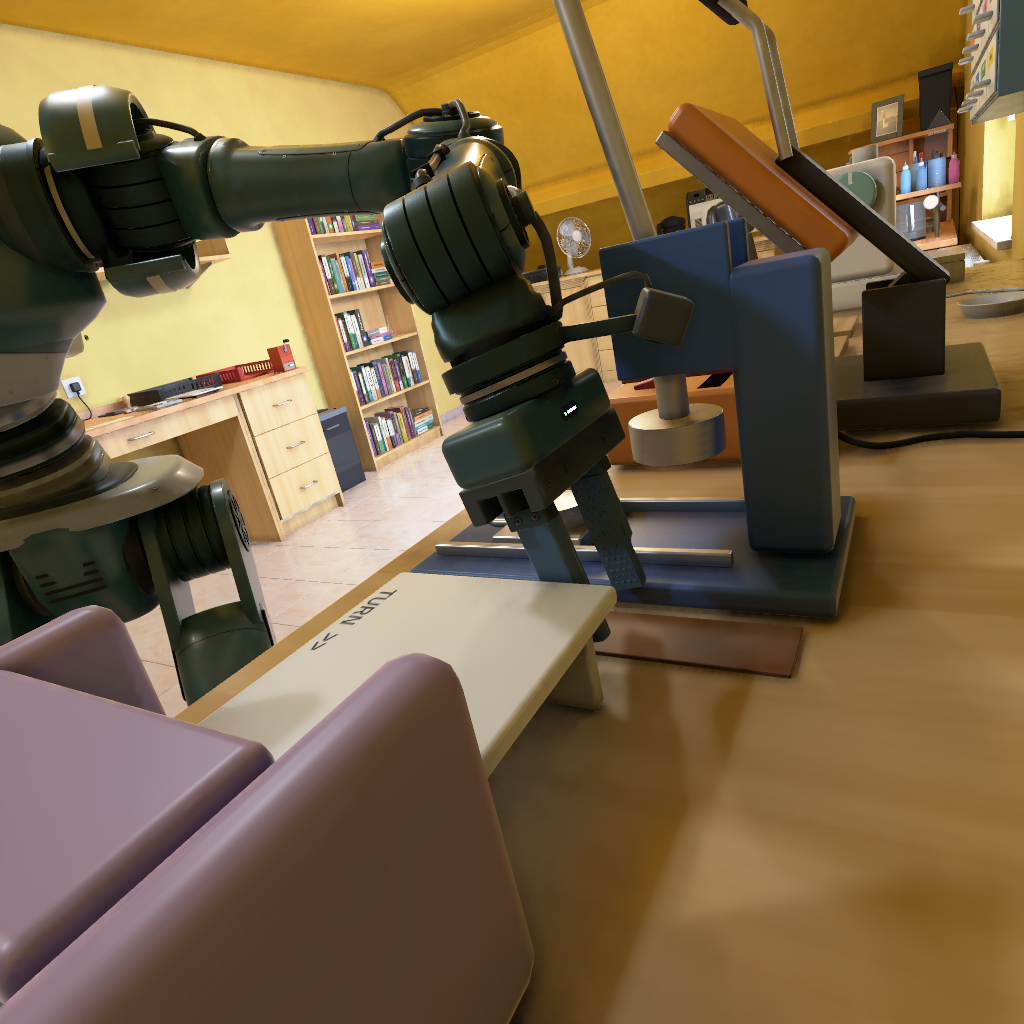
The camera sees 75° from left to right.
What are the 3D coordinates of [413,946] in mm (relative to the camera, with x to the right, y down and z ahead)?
(-23, 102, 157)

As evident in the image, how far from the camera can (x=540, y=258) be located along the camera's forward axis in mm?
6161

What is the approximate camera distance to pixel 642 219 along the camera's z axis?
0.40m

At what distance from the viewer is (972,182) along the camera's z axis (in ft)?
10.63

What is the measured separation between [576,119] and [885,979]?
5.38 m

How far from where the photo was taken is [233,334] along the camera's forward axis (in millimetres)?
3706

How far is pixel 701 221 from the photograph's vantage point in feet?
16.13

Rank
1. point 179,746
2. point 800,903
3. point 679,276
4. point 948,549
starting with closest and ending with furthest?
point 179,746
point 800,903
point 679,276
point 948,549

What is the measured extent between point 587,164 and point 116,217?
16.761 ft

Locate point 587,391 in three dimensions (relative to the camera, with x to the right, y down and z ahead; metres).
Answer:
(0.042, -0.067, 0.373)

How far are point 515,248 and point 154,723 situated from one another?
0.845 ft

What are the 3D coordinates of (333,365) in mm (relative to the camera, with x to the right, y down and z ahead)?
(-1104, -906, 4124)

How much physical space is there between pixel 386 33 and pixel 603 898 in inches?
180.10

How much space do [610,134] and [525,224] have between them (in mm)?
105

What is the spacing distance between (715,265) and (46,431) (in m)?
0.72

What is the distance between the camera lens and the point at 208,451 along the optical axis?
10.919 feet

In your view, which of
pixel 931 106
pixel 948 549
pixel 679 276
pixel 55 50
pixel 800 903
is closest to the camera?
pixel 800 903

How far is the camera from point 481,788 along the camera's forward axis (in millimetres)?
182

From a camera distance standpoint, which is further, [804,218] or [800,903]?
[804,218]

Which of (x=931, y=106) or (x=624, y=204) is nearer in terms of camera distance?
(x=624, y=204)

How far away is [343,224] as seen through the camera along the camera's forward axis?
408.8 centimetres

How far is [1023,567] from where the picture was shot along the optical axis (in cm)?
37.8
